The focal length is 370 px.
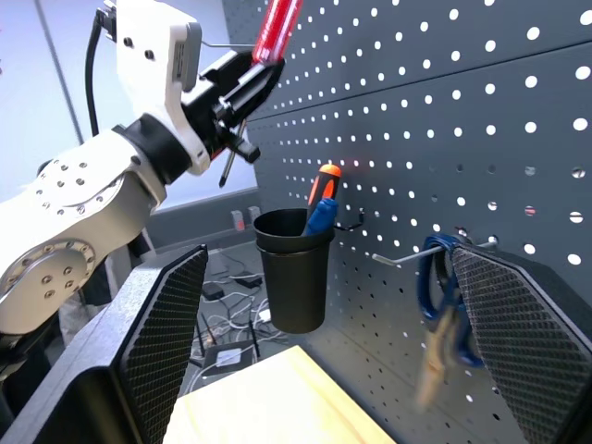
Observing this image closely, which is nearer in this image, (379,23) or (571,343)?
(571,343)

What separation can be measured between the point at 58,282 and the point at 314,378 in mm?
401

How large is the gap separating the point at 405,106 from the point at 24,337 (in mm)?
302

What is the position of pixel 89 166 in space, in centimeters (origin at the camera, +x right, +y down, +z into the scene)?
(-12.5, -3.4, 22.0)

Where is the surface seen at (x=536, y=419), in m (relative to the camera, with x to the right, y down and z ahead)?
(0.048, 0.039, 0.071)

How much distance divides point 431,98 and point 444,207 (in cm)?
7.9

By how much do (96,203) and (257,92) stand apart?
151 millimetres

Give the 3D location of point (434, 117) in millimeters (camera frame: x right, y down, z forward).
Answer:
(99, -74, 256)

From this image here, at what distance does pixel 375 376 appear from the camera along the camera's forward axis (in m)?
0.47

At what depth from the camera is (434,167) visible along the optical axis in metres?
0.27

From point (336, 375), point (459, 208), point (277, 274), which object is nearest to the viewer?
point (459, 208)

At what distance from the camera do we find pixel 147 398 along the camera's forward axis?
0.219 feet

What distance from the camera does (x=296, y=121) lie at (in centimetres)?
45.2

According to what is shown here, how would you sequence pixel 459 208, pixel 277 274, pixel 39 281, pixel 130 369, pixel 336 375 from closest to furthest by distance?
1. pixel 130 369
2. pixel 39 281
3. pixel 459 208
4. pixel 277 274
5. pixel 336 375

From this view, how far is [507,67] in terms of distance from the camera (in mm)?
201

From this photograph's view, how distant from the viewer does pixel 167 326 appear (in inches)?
2.95

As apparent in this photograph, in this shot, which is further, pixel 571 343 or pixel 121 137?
pixel 121 137

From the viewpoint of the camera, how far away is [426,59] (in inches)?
9.88

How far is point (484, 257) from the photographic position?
9.2 centimetres

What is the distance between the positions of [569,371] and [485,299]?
0.03 metres

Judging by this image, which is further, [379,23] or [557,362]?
[379,23]

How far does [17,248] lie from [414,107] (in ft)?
0.89

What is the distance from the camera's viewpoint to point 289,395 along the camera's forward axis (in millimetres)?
507
